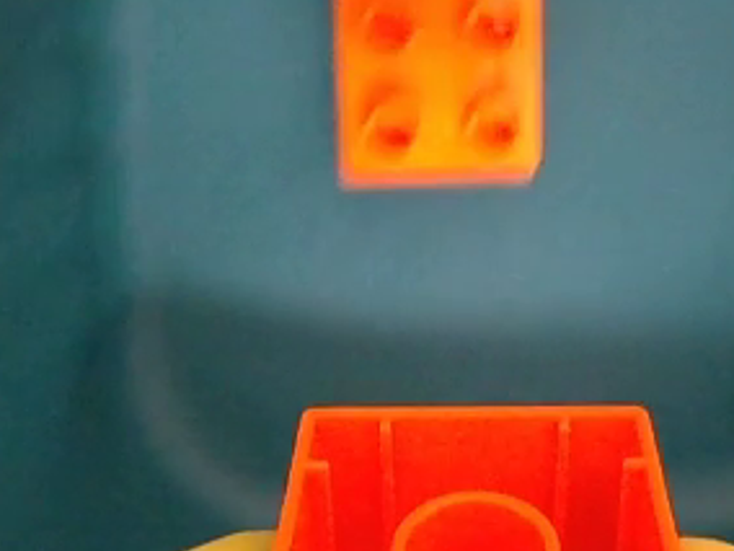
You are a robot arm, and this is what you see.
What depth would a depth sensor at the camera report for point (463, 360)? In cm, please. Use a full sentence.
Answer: From the viewpoint of this photo, point (463, 360) is 18cm away.
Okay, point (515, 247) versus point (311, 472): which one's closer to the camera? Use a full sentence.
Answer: Weighing point (515, 247) against point (311, 472) for camera distance, the nearer is point (311, 472).
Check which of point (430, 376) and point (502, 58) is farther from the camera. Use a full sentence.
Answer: Comparing point (502, 58) and point (430, 376), the more distant object is point (430, 376).
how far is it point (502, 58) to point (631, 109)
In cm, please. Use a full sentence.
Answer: The distance of point (502, 58) from point (631, 109) is about 3cm.
